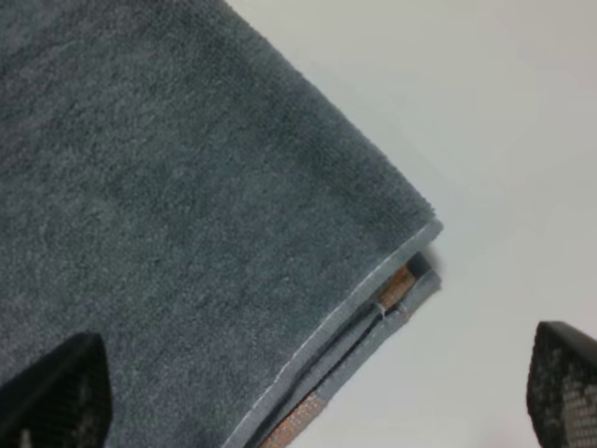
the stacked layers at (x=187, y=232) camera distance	20.1cm
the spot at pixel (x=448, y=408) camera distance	22.2cm
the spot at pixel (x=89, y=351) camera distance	10.0cm
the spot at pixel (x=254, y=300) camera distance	20.1cm
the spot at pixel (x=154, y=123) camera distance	20.3cm
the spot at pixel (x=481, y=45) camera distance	24.6cm
